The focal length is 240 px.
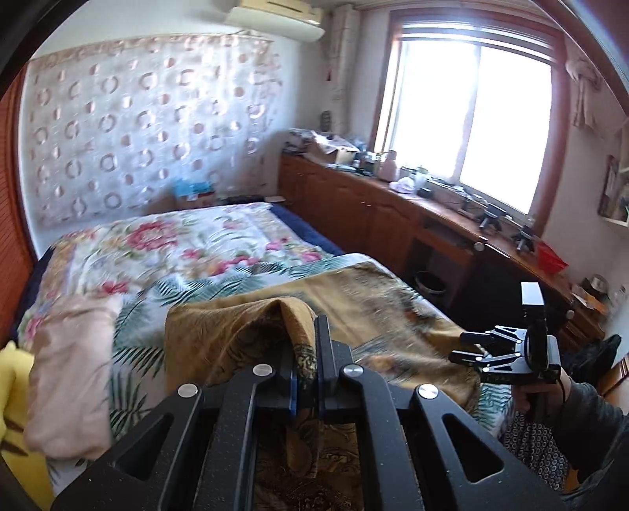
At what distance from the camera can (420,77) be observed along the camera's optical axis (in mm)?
1293

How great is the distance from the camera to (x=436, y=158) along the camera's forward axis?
1470 mm

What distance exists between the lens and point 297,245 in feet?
3.703

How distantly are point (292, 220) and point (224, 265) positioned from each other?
0.596 m

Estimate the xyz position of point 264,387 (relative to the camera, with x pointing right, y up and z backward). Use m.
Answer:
(-0.014, -0.040, -0.071)

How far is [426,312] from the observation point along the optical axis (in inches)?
15.59

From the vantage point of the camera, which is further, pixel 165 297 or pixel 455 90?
pixel 455 90

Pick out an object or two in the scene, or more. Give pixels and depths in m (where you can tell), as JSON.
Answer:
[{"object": "folded pale pink cloth", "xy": [71, 373]}, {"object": "ochre patterned scarf", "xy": [243, 334]}, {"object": "bed", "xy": [164, 252], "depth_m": 0.903}, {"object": "yellow cloth", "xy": [15, 412]}]

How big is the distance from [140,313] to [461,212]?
1609mm

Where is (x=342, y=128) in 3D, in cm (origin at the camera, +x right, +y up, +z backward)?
(30.0, 120.6, -190.2)

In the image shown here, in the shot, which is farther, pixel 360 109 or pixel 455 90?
pixel 360 109

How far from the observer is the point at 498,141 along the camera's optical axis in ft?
3.448

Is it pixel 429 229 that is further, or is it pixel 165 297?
pixel 429 229

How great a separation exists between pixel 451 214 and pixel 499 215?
328mm

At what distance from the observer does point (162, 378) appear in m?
0.230

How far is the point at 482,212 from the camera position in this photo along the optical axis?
46.46 inches

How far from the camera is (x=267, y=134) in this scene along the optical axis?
189.9 cm

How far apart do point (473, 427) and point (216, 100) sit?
6.943ft
